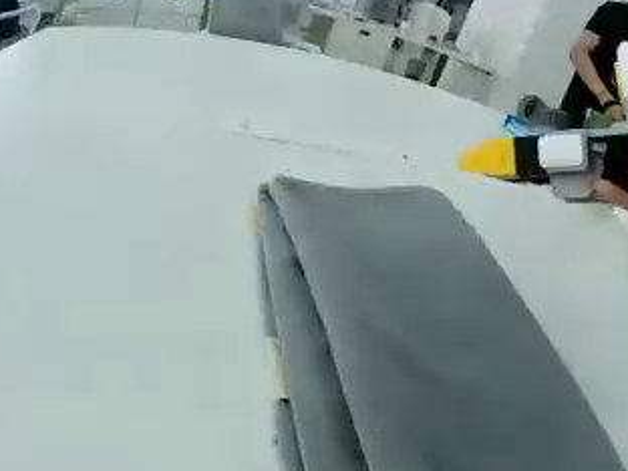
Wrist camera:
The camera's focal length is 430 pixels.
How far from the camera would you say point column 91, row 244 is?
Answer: 25.6 centimeters.
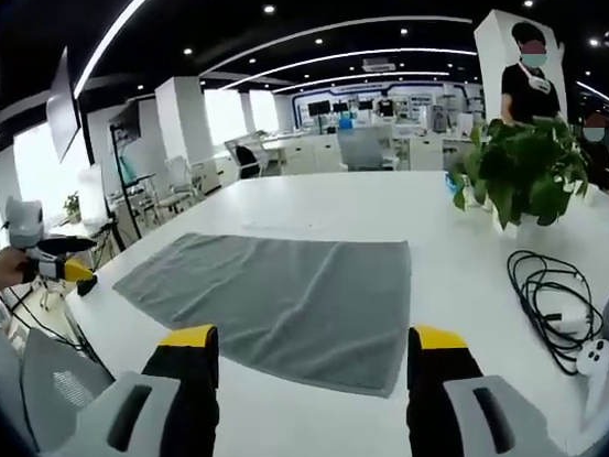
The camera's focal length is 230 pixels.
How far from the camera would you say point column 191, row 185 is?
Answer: 315.4 centimeters.
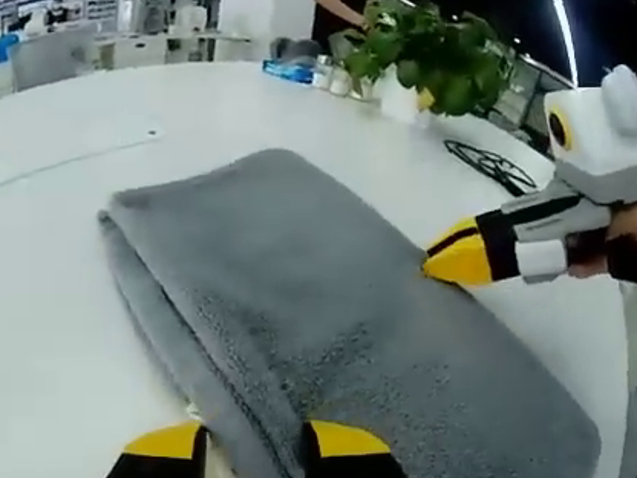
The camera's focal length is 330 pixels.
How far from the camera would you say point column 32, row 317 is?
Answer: 12.3 centimeters.
